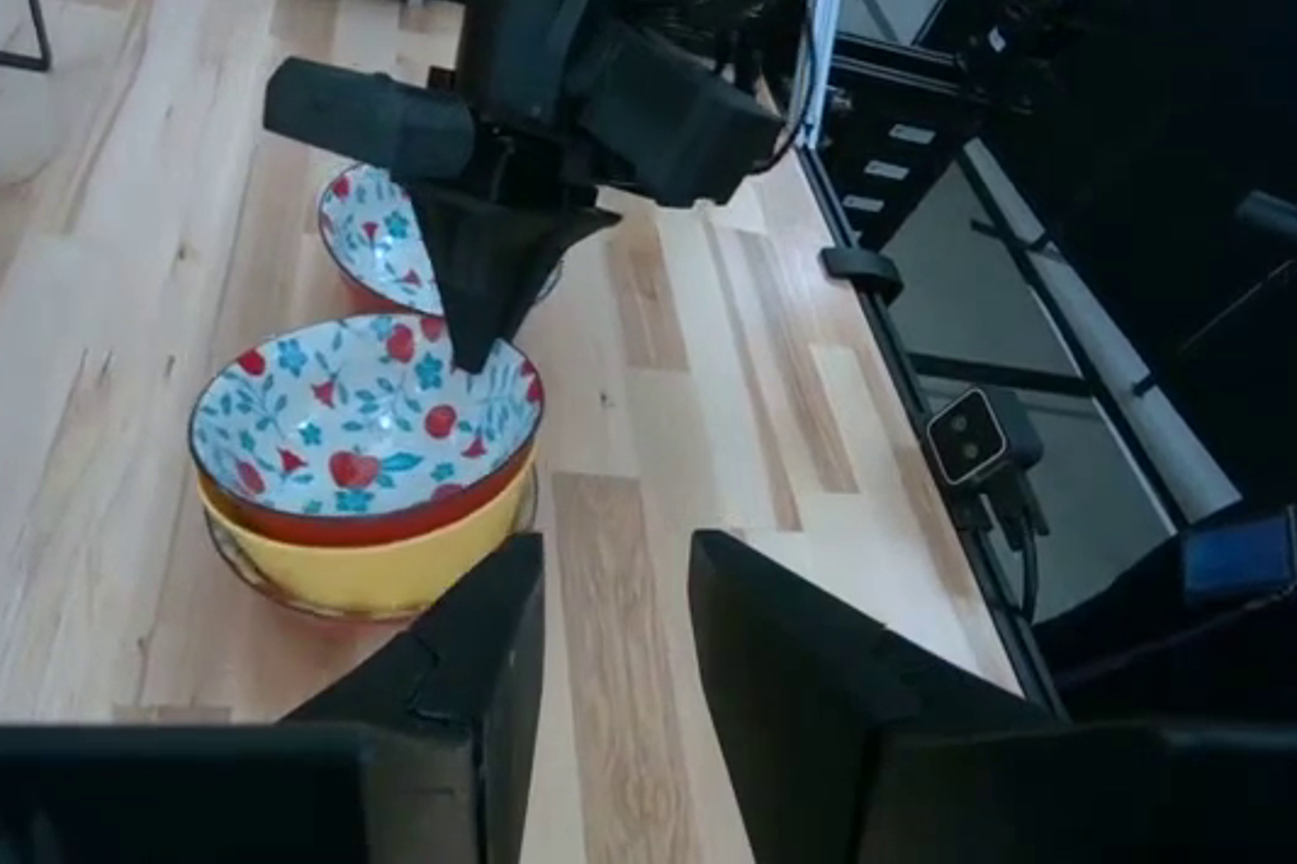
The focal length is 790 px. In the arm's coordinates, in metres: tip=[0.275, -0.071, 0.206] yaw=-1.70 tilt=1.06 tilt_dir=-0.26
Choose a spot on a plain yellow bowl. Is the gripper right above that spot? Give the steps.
Plain yellow bowl: pixel (388, 580)
Spot straight below the gripper: below the image
Gap right in the image ≈ -0.034 m
Gap up in the image ≈ 0.065 m
Image right, in the arm's axes = (cos(yaw), sin(yaw)) = (cos(-1.70), sin(-1.70)) = (-0.129, -0.992)
Image up, in the arm's axes = (-sin(yaw), cos(yaw)) = (0.992, -0.129)
Move = gap right * image right + gap up * image up = -0.034 * (-0.129, -0.992) + 0.065 * (0.992, -0.129) = (0.069, 0.025) m
Goal = tip + move = (0.275, -0.071) + (0.069, 0.025) = (0.344, -0.046) m
Distance to move = sqrt(0.069^2 + 0.025^2) = 0.073 m
Lined up (within 0.02 m)? 0.073 >= 0.02, so no
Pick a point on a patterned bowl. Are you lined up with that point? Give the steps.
Patterned bowl: pixel (361, 441)
Spot straight below the gripper: below the image
Gap right in the image ≈ -0.053 m
Gap up in the image ≈ 0.142 m
Image right, in the arm's axes = (cos(yaw), sin(yaw)) = (cos(-1.70), sin(-1.70)) = (-0.129, -0.992)
Image up, in the arm's axes = (-sin(yaw), cos(yaw)) = (0.992, -0.129)
Move = gap right * image right + gap up * image up = -0.053 * (-0.129, -0.992) + 0.142 * (0.992, -0.129) = (0.148, 0.034) m
Goal = tip + move = (0.275, -0.071) + (0.148, 0.034) = (0.423, -0.037) m
Distance to move = sqrt(0.148^2 + 0.034^2) = 0.152 m
Lined up (within 0.02 m)? 0.152 >= 0.02, so no
